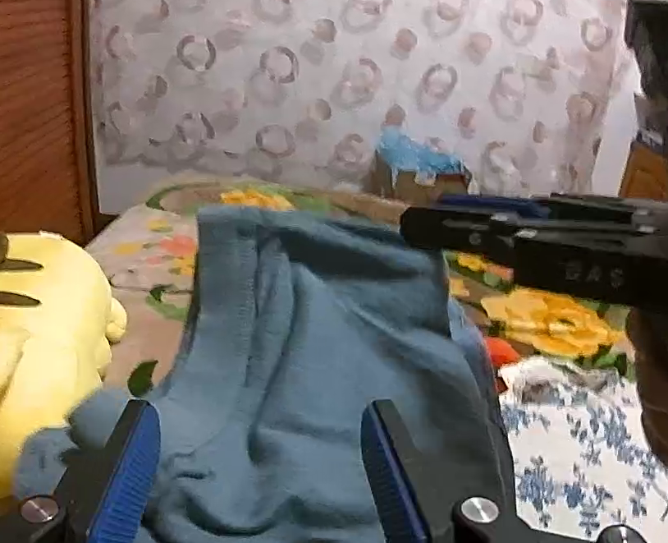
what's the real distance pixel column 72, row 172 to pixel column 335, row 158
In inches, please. 47.9
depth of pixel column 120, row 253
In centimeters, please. 95.1
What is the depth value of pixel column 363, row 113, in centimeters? 195.7
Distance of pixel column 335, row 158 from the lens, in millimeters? 2042
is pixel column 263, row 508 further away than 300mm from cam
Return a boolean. false
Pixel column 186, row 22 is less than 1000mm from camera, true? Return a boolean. false
